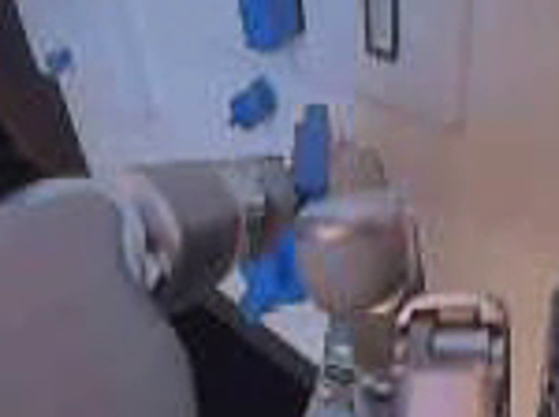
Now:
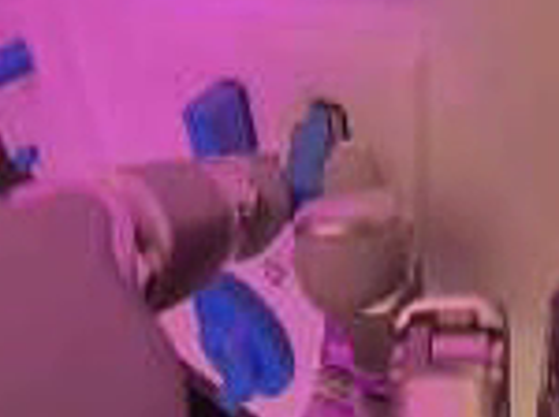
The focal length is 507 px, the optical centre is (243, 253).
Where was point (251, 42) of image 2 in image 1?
out of view
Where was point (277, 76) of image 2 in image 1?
out of view
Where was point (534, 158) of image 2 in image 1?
out of view
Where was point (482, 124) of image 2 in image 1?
out of view
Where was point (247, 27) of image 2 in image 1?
out of view
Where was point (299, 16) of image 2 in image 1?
out of view
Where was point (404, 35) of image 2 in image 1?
out of view
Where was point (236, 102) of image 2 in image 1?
out of view
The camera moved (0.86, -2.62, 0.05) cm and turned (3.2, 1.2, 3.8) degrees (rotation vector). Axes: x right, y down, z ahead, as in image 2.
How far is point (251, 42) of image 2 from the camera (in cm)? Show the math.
In image 1: out of view, so can't triangulate
Estimated depth ≈ 14.9 cm
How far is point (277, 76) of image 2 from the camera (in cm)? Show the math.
In image 1: out of view, so can't triangulate
Estimated depth ≈ 14.8 cm
